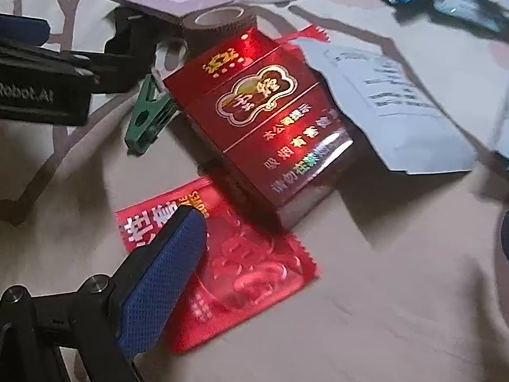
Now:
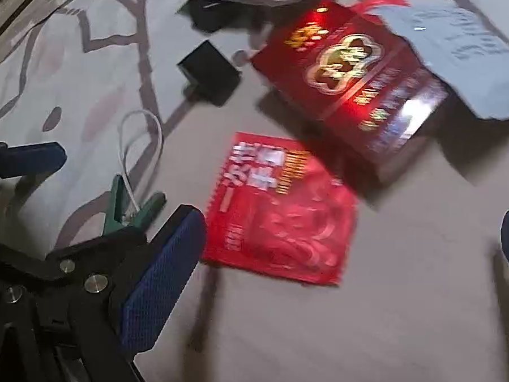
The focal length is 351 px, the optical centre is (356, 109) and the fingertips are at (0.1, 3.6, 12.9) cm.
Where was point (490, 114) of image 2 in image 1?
[401, 167]
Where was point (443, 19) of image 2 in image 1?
[366, 62]
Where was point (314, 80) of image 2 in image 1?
[223, 109]
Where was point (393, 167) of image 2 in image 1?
[294, 211]
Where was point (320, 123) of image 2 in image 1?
[223, 155]
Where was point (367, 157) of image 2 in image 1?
[268, 196]
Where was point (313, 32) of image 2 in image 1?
[231, 58]
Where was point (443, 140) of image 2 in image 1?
[346, 190]
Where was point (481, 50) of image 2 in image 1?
[399, 99]
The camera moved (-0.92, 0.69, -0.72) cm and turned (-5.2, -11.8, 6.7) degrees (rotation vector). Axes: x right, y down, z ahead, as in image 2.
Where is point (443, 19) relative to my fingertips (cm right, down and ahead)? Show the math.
In image 1: (366, 62)
Lens distortion: too large to triangulate
Depth ≈ 16.5 cm
Right of the camera ≈ 4.3 cm
Down from the camera ≈ -4.4 cm
Offset = (right, down, depth) − fingertips = (4.3, -4.4, 16.5) − (0.1, 3.6, 12.9) = (4.2, -8.0, 3.6) cm
Would the fingertips close on that exact spot? no
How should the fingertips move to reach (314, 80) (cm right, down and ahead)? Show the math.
In image 1: (223, 109)
Lens distortion: too large to triangulate
Depth ≈ 15.2 cm
Right of the camera = (x − centre x) × depth ÷ focal length = (314 − 356) × 15.2 ÷ 351 = -1.8 cm
Down from the camera = (y − centre y) × depth ÷ focal length = (80 − 109) × 15.2 ÷ 351 = -1.3 cm
Offset = (right, down, depth) − fingertips = (-1.8, -1.3, 15.2) − (0.1, 3.6, 12.9) = (-1.9, -4.9, 2.3) cm
Would the fingertips close on that exact spot? no
